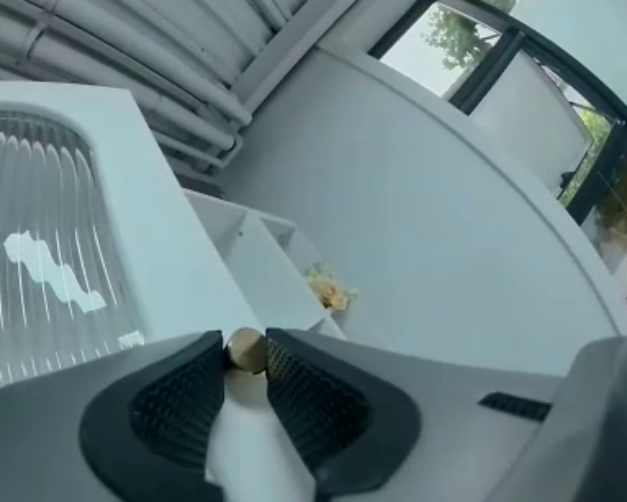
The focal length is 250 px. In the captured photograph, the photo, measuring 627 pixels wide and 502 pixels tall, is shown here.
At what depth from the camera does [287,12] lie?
108.0 cm

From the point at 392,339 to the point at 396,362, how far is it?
3.405 ft

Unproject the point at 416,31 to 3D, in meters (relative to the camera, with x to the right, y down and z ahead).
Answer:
(0.823, -1.438, 1.350)

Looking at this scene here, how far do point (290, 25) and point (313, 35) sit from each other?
0.163 meters

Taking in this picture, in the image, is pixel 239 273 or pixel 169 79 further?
pixel 169 79

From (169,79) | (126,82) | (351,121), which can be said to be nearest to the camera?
(126,82)

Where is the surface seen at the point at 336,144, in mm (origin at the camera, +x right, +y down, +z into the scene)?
(128, -507, 1158)

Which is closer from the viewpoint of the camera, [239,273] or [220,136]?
[239,273]

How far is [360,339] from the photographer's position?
789mm

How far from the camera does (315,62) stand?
120.5 centimetres

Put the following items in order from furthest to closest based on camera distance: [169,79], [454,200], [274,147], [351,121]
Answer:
1. [274,147]
2. [351,121]
3. [454,200]
4. [169,79]

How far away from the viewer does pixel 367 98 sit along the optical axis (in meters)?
1.115

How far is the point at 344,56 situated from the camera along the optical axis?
1148mm

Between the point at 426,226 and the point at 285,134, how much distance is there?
2.708ft

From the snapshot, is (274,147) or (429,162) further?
(274,147)

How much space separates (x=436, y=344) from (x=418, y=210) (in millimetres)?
529

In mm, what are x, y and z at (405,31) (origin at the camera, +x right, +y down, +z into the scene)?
(746, -1452, 1366)

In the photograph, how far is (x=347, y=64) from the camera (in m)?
1.146

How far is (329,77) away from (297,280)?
46.09 inches

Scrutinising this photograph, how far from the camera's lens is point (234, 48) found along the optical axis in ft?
3.558

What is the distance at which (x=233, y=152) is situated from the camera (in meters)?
1.186

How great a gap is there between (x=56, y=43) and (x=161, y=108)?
446 mm

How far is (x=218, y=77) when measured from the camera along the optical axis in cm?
116.1
